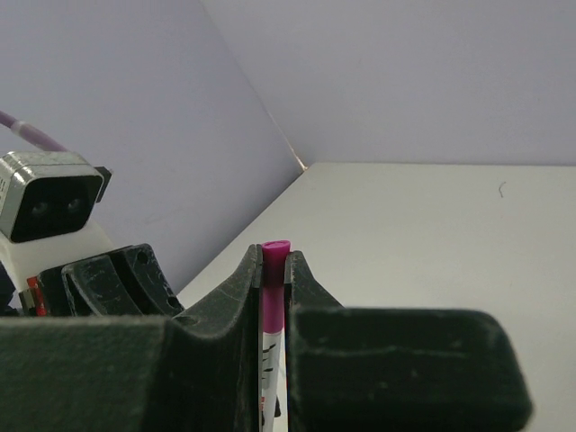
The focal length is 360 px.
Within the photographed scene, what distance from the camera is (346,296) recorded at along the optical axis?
1.633 ft

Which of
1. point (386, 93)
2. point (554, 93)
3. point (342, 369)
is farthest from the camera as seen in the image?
point (386, 93)

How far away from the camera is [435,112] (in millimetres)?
572

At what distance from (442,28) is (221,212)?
57.7 centimetres

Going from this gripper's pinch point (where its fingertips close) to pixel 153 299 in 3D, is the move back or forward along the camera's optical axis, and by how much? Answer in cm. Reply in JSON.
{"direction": "forward", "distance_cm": 4.9}

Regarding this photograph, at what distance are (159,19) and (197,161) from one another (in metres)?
0.291

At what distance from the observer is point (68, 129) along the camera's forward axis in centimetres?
63.5

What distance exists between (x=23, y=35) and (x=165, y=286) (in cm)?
62.2

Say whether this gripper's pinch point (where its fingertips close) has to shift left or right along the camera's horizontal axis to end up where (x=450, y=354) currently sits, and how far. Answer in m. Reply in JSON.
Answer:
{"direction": "right", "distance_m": 0.017}

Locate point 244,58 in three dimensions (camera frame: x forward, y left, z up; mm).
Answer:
(785, 113, 346)

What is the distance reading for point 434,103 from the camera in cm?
55.9

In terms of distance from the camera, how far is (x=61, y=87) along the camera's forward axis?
2.033 feet

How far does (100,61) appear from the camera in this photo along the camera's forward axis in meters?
0.650

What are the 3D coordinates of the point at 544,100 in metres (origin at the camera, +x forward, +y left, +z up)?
(0.451, -0.321, 0.146)

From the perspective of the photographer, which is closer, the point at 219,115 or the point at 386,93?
the point at 386,93

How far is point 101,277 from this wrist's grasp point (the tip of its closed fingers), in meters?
0.104

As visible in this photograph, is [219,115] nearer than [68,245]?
No

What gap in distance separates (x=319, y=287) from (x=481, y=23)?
0.478m

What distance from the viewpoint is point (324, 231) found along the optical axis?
25.52 inches

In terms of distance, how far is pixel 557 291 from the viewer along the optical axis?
360mm

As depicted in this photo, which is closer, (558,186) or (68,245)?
(68,245)

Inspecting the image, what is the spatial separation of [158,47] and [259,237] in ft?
1.430

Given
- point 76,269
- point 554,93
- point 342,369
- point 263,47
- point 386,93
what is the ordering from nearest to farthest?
point 342,369, point 76,269, point 554,93, point 386,93, point 263,47

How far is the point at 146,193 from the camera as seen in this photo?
730mm

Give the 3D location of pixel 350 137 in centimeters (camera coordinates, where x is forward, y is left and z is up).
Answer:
(75.1, -11.8, 16.1)

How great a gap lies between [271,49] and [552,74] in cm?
48.8

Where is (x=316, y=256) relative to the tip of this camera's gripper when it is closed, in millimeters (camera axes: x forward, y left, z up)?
(453, -40, -57)
